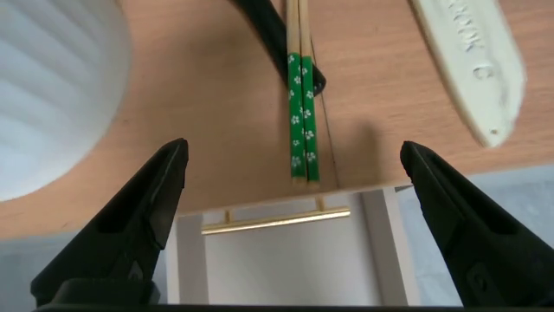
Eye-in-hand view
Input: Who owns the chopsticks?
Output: Can't tell from the photo.
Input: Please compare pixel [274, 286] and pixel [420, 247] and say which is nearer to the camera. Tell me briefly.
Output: Should be pixel [274, 286].
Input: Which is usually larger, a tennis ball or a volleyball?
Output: A volleyball is larger than a tennis ball.
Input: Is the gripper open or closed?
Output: It is open.
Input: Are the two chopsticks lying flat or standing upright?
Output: The chopsticks are lying flat on the wooden surface.
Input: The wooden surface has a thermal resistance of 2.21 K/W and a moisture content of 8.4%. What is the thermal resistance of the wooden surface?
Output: 2.21 K/W
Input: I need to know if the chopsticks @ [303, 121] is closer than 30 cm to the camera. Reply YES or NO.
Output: YES
